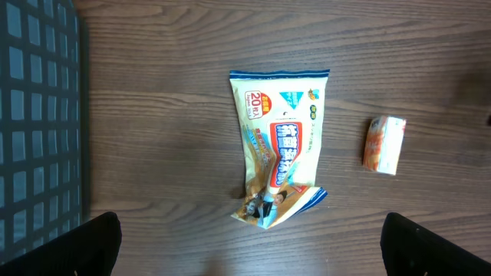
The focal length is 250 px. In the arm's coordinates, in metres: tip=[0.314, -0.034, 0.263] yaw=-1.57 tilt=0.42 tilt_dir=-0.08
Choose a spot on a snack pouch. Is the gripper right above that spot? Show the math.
Snack pouch: pixel (278, 96)
Spot straight below the gripper: (238, 154)
Error right in the picture: about 0.051 m
Error up in the picture: about 0.081 m
Picture right, in the arm's axes = (cos(yaw), sin(yaw)) = (cos(-1.57), sin(-1.57)) = (0.001, -1.000)
Picture up, in the arm's axes = (-sin(yaw), cos(yaw)) = (1.000, 0.001)
Move = error right * picture right + error up * picture up = 0.051 * (0.001, -1.000) + 0.081 * (1.000, 0.001) = (0.081, -0.051) m
Target = tip + move = (0.314, -0.034) + (0.081, -0.051) = (0.395, -0.085) m
Distance to move = sqrt(0.081^2 + (-0.051)^2) = 0.096 m
Lined up (within 0.02 m)? 0.096 >= 0.02, so no
